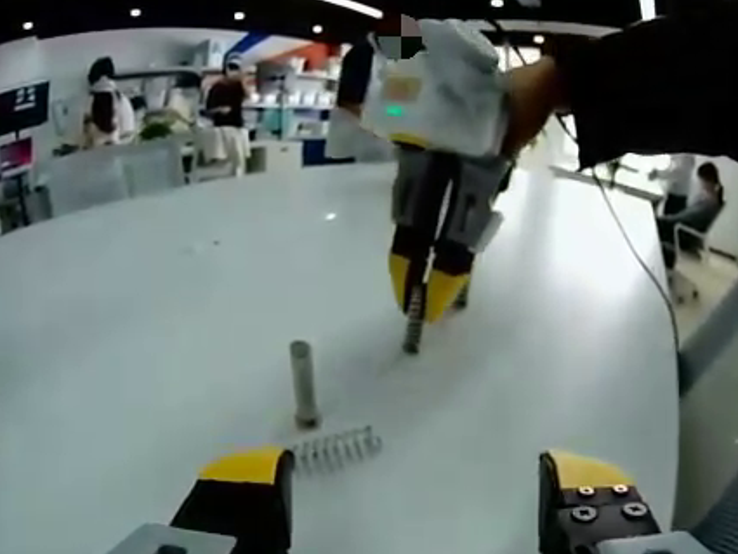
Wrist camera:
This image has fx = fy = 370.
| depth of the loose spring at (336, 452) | 19.6 centimetres |
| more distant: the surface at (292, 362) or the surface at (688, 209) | the surface at (688, 209) |
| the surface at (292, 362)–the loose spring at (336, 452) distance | 5.9 centimetres |
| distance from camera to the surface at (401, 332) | 32.1 centimetres |
